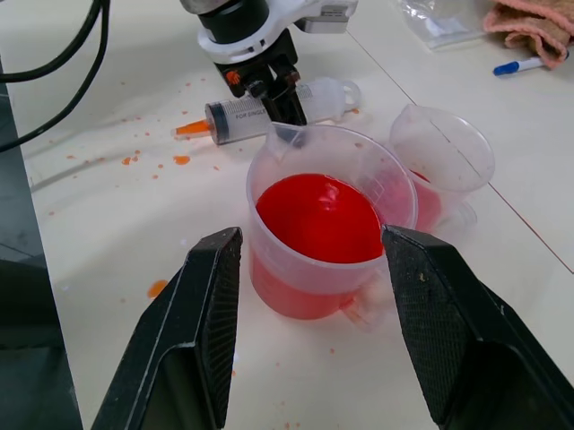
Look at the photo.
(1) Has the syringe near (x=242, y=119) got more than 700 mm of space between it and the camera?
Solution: No.
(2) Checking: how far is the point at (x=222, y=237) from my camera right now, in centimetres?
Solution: 8.7 cm.
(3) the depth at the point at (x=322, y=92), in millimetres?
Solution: 358 mm.
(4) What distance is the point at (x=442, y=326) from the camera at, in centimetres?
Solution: 6.7 cm.
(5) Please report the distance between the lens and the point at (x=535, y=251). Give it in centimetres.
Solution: 31.1 cm.
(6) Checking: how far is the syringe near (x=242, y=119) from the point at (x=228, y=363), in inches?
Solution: 10.8 in.
